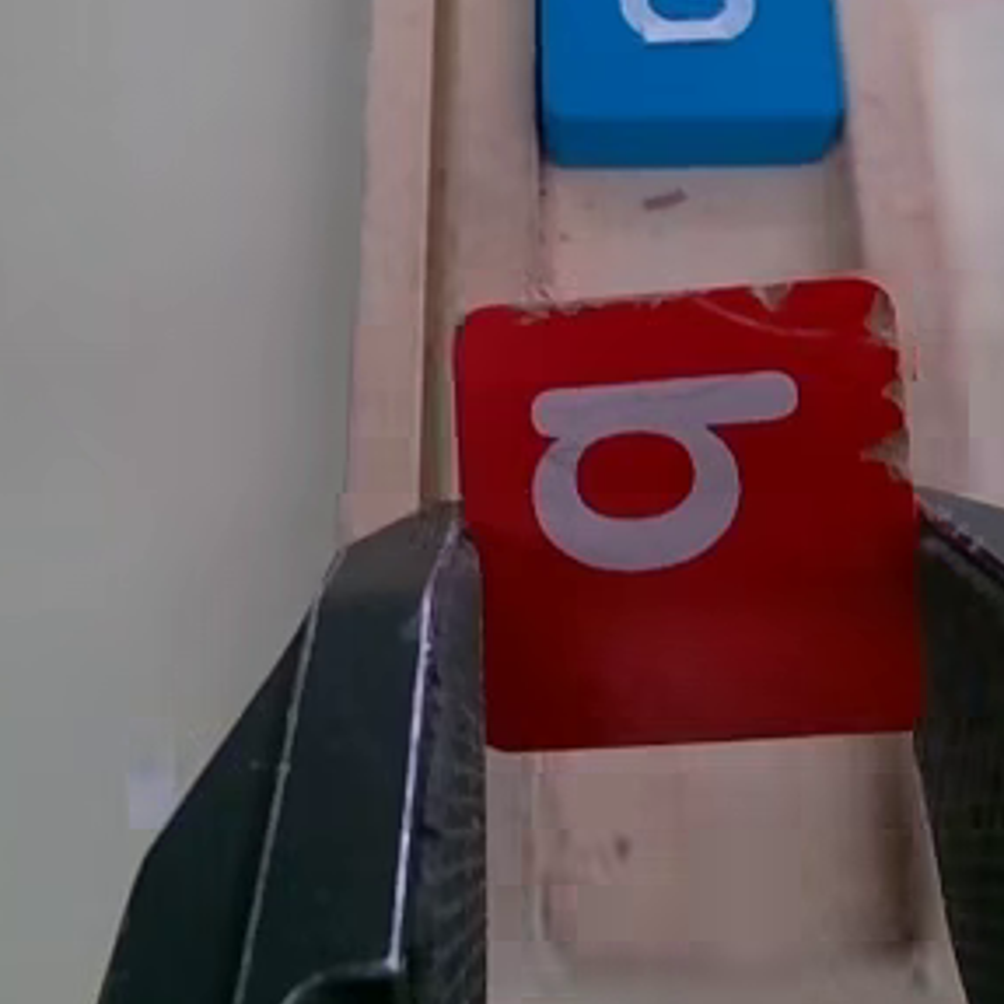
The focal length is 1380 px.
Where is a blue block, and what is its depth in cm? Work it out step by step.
Position in the image: (690, 50)
Opposite edges: (540, 27), (834, 27)
Size in pixels = 834 − 540 = 294 px
Physical size ≈ 3.2 cm
Distance = focal length × physical size ÷ size in pixels = 1380 × 3.2 ÷ 294 = 15.0 cm
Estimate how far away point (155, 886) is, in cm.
6.3
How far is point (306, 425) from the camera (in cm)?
14.3
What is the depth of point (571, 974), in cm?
12.2
